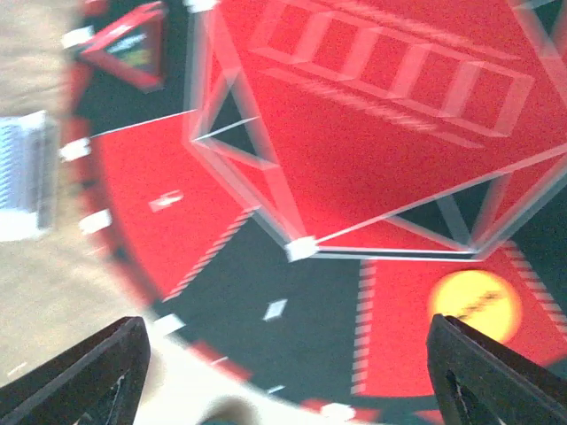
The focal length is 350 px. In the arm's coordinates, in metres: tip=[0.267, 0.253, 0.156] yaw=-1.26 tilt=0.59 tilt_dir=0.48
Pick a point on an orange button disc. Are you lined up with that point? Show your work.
Orange button disc: pixel (476, 304)
Where the gripper would land: (309, 293)
Offset right in the picture ~ 0.105 m
Offset up in the picture ~ -0.005 m
Picture right, in the arm's axes = (cos(yaw), sin(yaw)) = (cos(-1.26), sin(-1.26)) = (0.306, -0.952)
Picture up, in the arm's axes = (-sin(yaw), cos(yaw)) = (0.952, 0.306)
Move = offset right * picture right + offset up * picture up = 0.105 * (0.306, -0.952) + (-0.005) * (0.952, 0.306) = (0.027, -0.101) m
Target = tip + move = (0.267, 0.253) + (0.027, -0.101) = (0.294, 0.152) m
Distance to move = sqrt(0.027**2 + (-0.101)**2) = 0.105 m
Lined up (within 0.02 m)? 0.105 >= 0.02, so no
